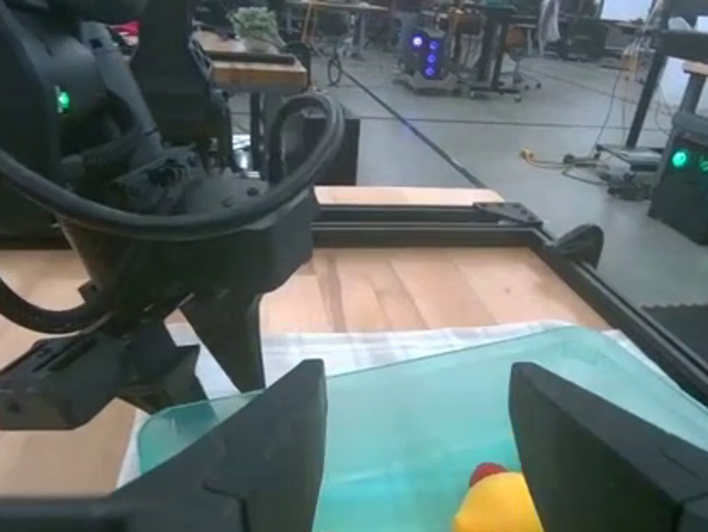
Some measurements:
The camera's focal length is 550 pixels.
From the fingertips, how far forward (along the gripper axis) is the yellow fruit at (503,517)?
9.6 cm.
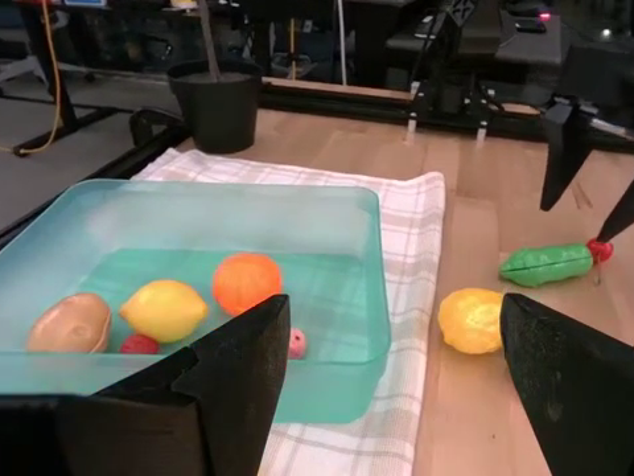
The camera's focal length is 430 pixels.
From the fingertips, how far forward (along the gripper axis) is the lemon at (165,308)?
15.4 cm.
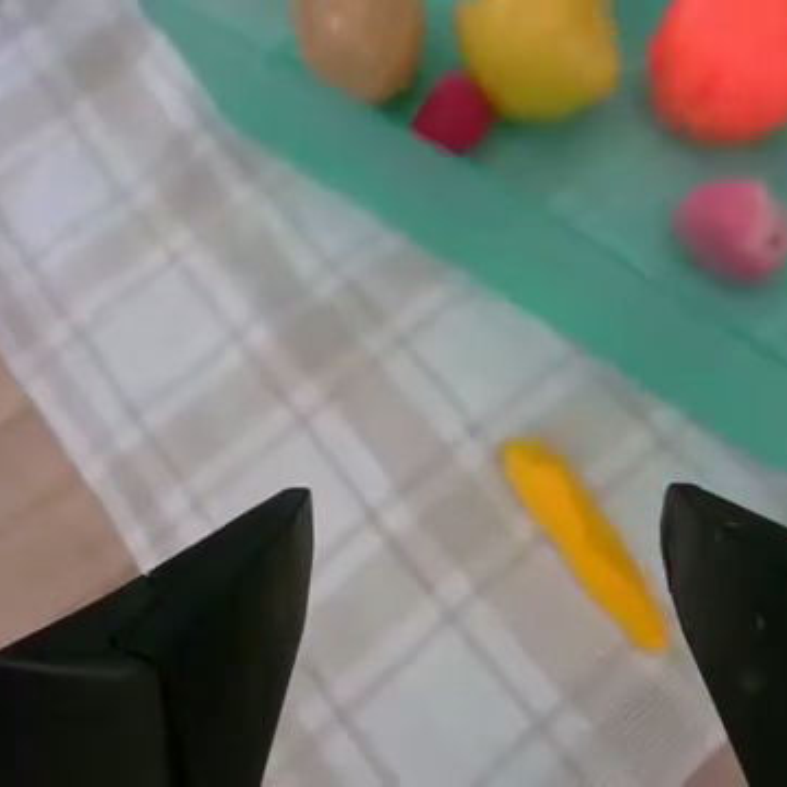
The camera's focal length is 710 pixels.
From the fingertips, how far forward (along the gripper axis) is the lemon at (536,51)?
13.2 cm.
